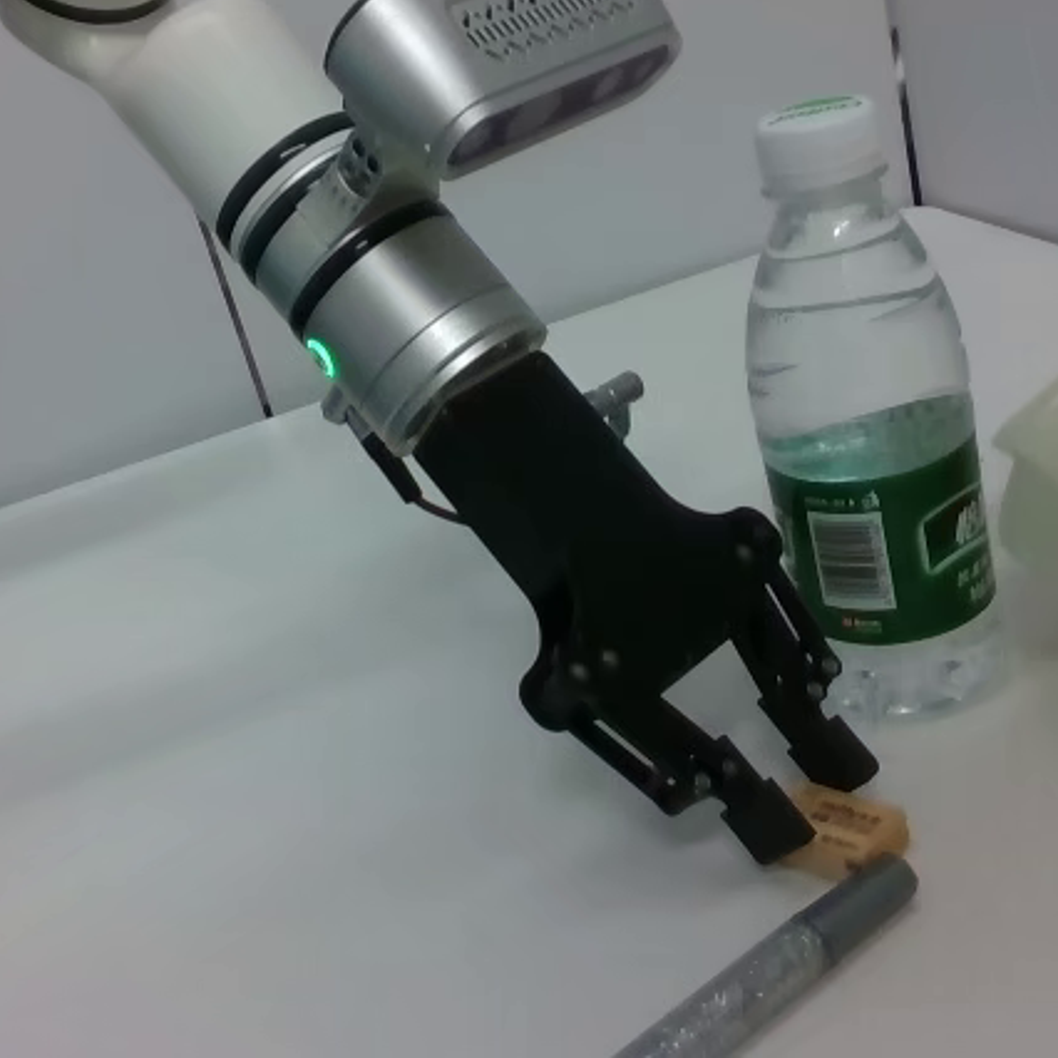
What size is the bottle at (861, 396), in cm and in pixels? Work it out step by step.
True span ≈ 17.9 cm
Edges: (813, 103), (914, 713)
Span in pixels = √((914 − 813)² + (713 − 103)²) = 618 px
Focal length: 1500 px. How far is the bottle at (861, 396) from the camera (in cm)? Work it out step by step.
Depth = focal length × true span ÷ span in pixels = 1500 × 17.9 ÷ 618 = 43.4 cm
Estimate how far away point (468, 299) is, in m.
0.389
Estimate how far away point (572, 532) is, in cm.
37.3
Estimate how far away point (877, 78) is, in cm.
87.5
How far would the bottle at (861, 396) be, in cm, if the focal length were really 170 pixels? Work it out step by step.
Depth = focal length × true span ÷ span in pixels = 170 × 17.9 ÷ 618 = 4.9 cm
